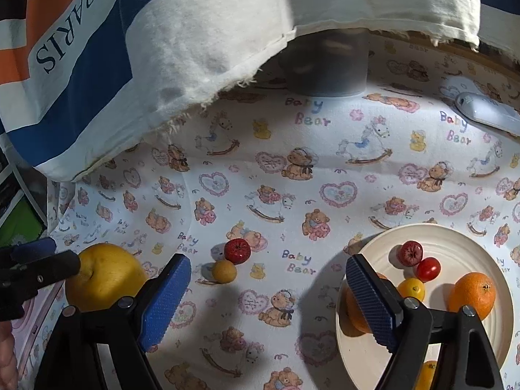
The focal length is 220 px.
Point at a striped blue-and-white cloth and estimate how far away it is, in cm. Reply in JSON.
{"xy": [195, 40], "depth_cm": 6.0}
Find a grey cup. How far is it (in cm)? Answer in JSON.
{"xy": [327, 66], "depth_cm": 15.1}
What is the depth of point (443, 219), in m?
0.191
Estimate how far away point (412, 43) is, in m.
0.192
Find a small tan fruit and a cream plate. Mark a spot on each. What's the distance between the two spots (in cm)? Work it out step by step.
Small tan fruit: at (224, 270), depth ≈ 19.8 cm
Cream plate: at (451, 241), depth ≈ 17.9 cm
Difference across the image ≈ 24.0 cm
Depth difference = 19.8 - 17.9 = 1.9 cm
Total distance = √(difference across the image² + depth difference²) = √(24.0² + 1.9²) = 24.1 cm
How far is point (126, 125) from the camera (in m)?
0.139
